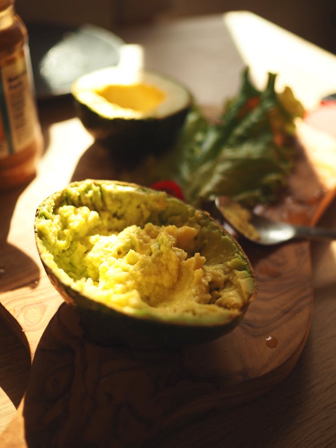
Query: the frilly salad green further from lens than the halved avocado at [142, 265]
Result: yes
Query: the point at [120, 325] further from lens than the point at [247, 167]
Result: no
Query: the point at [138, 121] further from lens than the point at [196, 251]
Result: yes
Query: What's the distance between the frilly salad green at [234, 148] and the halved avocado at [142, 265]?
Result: ~15.9 centimeters
